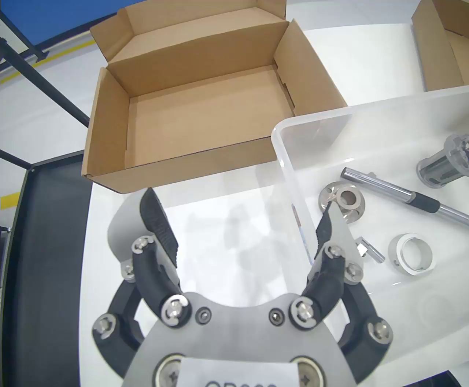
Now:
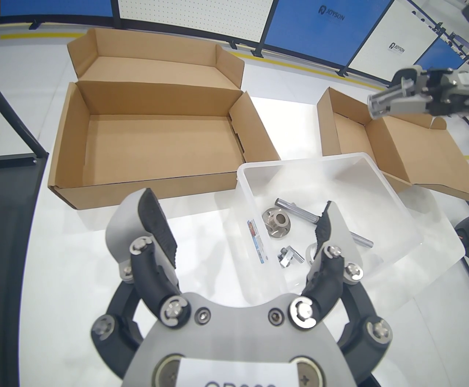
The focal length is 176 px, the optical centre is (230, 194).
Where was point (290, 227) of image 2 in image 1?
[363, 209]
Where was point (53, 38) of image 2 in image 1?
hidden
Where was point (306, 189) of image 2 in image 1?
[396, 150]
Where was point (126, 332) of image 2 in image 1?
on the gripper
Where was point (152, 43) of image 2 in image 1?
[180, 1]
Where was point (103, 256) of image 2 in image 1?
hidden
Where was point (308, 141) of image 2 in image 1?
[400, 78]
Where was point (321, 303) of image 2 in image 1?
on the gripper
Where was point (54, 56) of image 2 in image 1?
hidden
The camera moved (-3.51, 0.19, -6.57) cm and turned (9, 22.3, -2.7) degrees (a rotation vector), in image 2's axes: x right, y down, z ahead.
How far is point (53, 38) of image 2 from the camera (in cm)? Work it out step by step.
In image 1: hidden, so can't triangulate
Estimated depth: about 119.2 cm
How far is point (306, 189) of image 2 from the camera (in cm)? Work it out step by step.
In image 1: (396, 150)
Lens distortion: too large to triangulate
Estimated depth: about 38.8 cm
